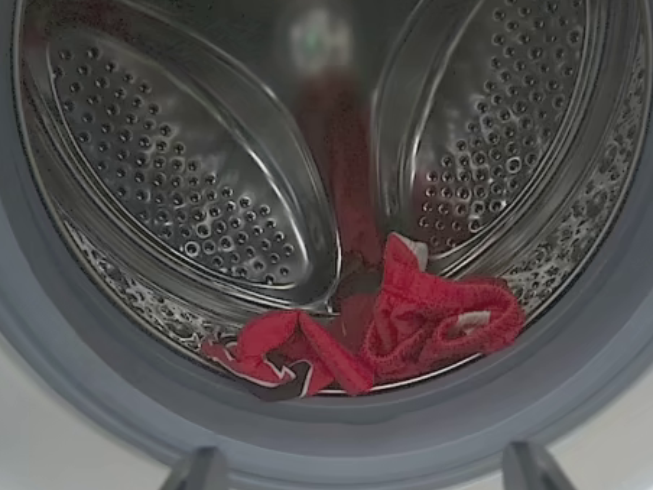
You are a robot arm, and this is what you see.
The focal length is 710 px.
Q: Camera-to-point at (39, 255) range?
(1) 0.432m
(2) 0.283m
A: (2)
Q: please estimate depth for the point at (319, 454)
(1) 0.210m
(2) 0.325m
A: (2)
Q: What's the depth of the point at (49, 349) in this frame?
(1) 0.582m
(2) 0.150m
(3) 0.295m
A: (3)
